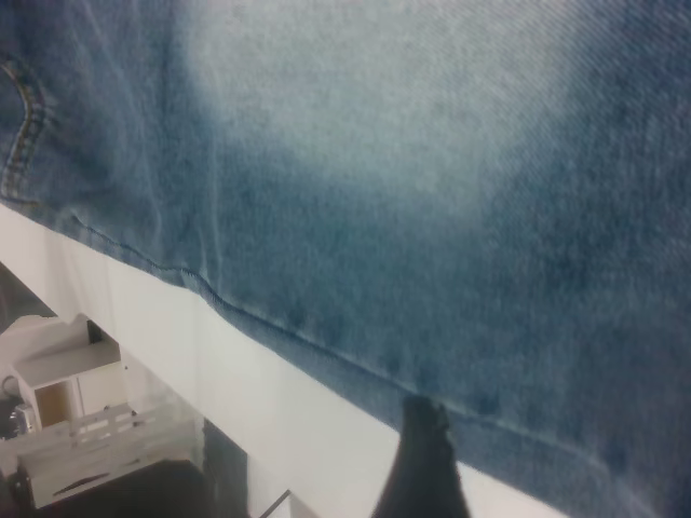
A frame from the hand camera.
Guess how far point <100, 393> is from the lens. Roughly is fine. ~116 inches.
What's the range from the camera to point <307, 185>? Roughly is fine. ~8 inches.
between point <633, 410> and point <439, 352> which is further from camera Point <439, 352>.
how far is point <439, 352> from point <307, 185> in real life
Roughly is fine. ~3 inches.
